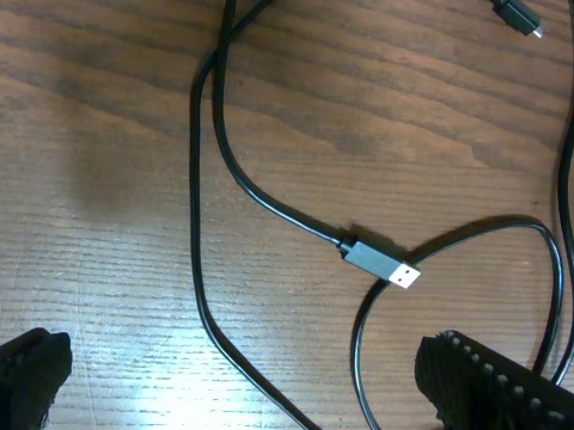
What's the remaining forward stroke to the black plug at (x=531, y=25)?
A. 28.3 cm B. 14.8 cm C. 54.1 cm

B

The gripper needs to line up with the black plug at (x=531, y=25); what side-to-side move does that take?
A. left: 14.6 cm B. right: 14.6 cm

B

